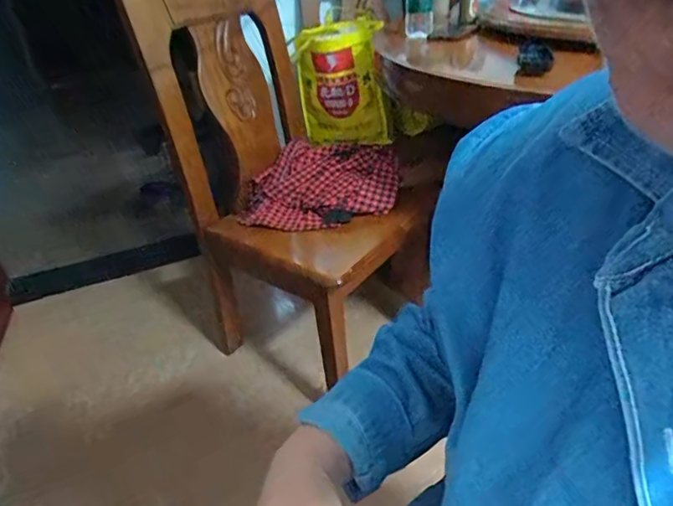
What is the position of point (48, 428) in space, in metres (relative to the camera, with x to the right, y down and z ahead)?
(-0.666, 0.406, 1.109)

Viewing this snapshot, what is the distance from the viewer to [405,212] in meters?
1.059

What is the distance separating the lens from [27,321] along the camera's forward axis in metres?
1.288

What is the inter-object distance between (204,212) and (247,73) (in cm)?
38.6

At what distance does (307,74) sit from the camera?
4.566 ft

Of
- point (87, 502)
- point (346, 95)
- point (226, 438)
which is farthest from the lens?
point (346, 95)

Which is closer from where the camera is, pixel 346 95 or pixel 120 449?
pixel 120 449

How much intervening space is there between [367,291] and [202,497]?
585mm

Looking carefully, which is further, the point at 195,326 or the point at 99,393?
the point at 195,326

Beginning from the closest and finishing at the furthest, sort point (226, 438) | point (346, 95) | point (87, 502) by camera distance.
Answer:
point (87, 502) < point (226, 438) < point (346, 95)

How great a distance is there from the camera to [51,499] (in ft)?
3.331

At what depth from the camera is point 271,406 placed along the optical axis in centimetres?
125.9

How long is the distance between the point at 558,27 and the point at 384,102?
46.1 centimetres

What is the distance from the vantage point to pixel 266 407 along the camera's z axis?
1259mm

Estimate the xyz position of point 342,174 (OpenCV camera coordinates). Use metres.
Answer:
(0.015, -0.188, 1.148)

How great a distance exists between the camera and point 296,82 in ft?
4.454

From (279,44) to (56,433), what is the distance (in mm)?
1090

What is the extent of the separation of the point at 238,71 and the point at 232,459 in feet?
3.042

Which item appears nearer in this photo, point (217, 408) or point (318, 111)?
point (217, 408)

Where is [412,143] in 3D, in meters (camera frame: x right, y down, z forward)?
(0.181, -0.262, 1.148)

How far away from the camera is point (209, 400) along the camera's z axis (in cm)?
125.1

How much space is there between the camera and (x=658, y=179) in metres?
0.199

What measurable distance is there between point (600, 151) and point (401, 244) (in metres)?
0.862
